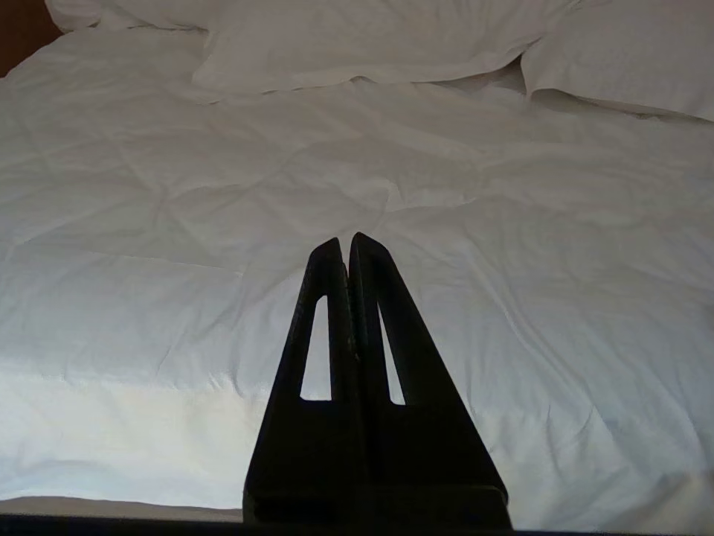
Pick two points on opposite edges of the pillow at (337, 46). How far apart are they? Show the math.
True size ~ 60.1 cm
Endpoints: (206, 46), (527, 46)
Size in the image = 527 - 206 = 321 px
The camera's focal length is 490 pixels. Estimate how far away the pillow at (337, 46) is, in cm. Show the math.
Distance = focal length * true size / size in the image = 490 * 60.1 / 321 = 91.7 cm
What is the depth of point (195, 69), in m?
0.956
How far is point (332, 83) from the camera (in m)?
0.926
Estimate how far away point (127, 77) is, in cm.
97.9
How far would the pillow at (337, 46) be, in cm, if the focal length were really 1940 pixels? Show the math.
Distance = focal length * true size / size in the image = 1940 * 60.1 / 321 = 363.2 cm
